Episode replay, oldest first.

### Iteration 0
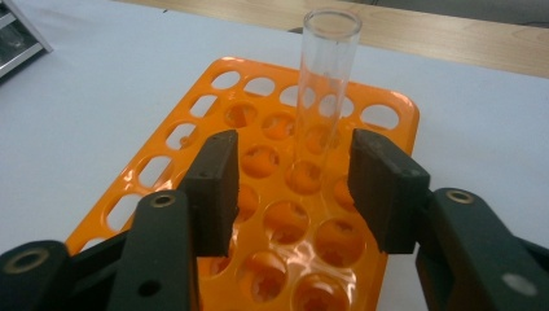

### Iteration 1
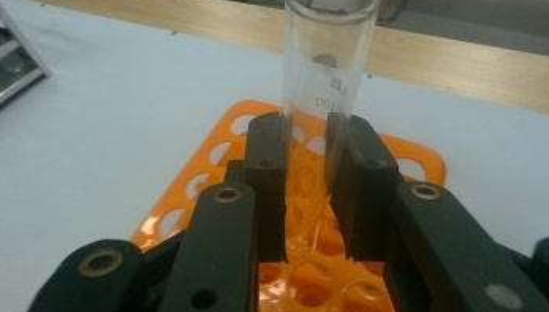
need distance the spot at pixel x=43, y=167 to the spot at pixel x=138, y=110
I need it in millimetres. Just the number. 79
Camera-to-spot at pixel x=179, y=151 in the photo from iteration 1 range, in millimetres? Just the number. 252
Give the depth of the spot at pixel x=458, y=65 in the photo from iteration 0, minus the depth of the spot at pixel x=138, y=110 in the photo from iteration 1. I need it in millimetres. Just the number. -62
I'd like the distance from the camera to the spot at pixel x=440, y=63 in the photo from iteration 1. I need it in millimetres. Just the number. 311
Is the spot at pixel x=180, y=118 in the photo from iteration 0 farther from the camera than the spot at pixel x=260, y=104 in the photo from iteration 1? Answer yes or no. no
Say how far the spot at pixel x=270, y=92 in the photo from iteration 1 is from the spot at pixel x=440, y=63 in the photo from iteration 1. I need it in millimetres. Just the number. 162
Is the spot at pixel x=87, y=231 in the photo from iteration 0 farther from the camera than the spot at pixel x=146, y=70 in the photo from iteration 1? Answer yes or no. no
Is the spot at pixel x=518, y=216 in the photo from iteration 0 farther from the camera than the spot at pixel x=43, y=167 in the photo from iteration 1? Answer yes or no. no
